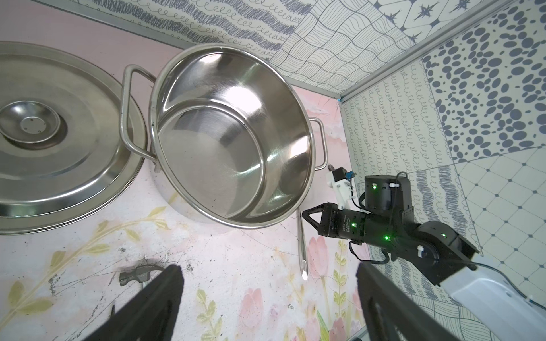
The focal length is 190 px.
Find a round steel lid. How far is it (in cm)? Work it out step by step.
Location: (69, 166)
Opposite edges: (71, 54), (71, 222)
Size in pixels = 222 - 54 = 168 px
Real size ~ 25.8 cm
Depth = focal length * real size / size in pixels = 190 * 25.8 / 168 = 29.2 cm
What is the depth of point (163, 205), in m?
0.347
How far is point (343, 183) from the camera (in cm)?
43.7
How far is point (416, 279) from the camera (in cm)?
60.5
